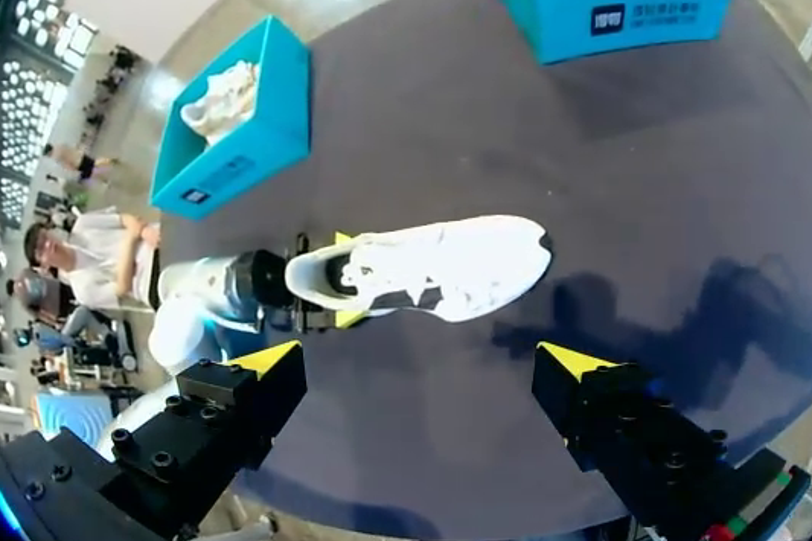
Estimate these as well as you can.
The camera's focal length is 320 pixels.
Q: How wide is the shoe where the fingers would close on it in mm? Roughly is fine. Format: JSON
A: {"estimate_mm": 93}
